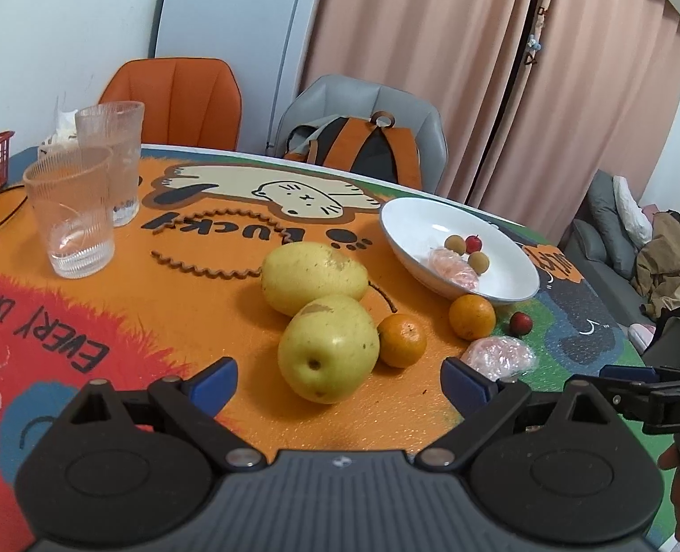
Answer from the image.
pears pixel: (x=328, y=354)
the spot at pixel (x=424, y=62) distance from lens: 130.1 centimeters
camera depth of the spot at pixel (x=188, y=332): 22.4 centimeters
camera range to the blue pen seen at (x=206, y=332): no blue pen visible
